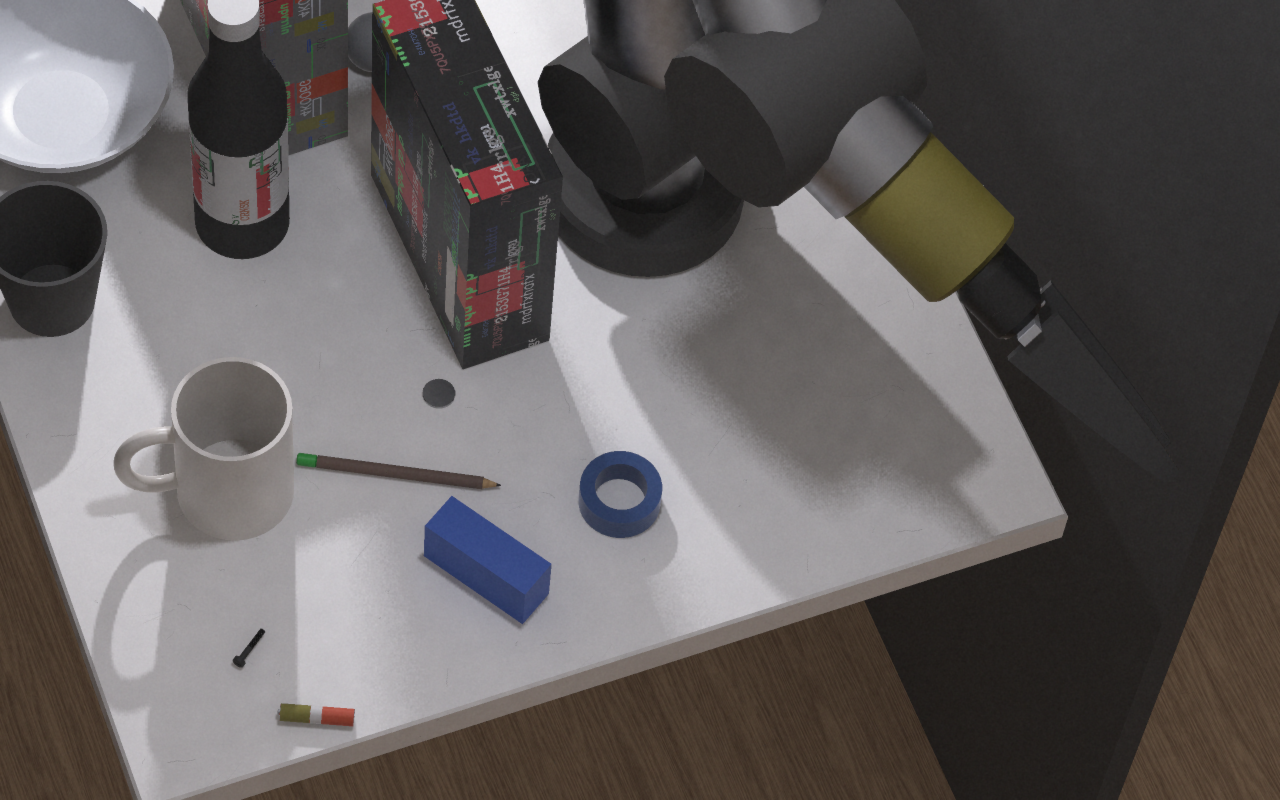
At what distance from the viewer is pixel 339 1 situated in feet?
8.14

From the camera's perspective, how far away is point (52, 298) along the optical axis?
246.7cm

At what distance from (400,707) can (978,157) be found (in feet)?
2.03

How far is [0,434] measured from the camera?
3.37m

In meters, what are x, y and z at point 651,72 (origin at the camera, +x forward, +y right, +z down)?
(2.434, 0.007, -0.196)

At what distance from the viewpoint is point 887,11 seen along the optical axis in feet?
7.24

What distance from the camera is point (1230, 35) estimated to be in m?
2.30

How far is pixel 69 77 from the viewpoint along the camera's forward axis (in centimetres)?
261.6

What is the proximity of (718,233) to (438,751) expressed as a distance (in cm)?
81.9

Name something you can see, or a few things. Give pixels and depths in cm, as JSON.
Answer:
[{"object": "battery", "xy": [316, 714], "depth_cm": 239.0}, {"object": "bolt", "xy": [248, 649], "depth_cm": 241.3}]

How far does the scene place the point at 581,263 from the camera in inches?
101.28

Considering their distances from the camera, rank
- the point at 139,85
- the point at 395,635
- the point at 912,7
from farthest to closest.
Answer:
the point at 912,7
the point at 139,85
the point at 395,635

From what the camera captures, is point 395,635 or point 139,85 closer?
point 395,635

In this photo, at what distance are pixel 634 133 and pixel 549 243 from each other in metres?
0.08

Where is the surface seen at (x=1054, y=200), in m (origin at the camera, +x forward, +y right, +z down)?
(2.643, 0.270, -0.130)

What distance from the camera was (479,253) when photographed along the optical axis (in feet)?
7.93

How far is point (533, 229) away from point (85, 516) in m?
0.33

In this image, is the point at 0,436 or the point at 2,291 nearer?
the point at 2,291
